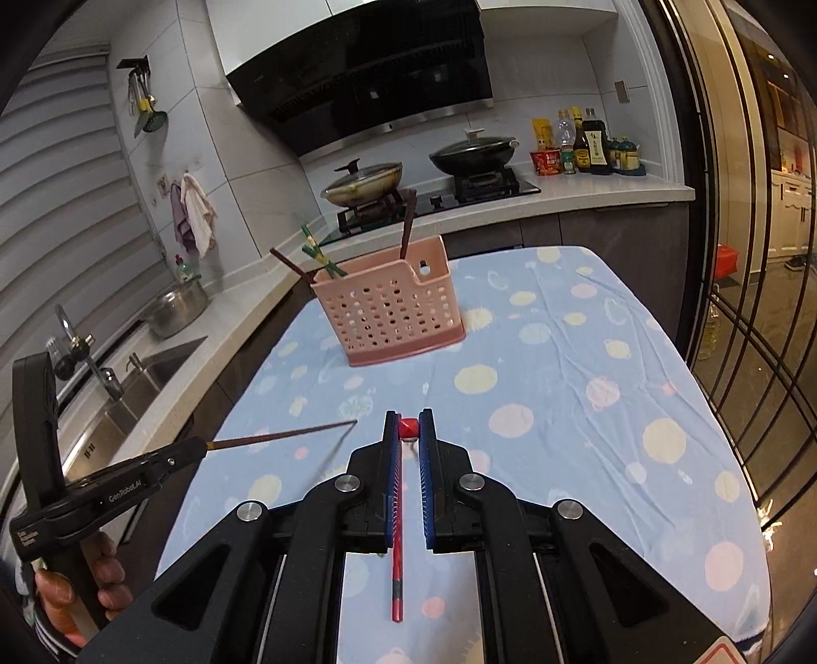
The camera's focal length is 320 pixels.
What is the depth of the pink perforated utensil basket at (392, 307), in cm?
44.6
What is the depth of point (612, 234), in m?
0.772
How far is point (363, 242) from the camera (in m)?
0.886
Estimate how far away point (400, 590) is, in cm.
20.0
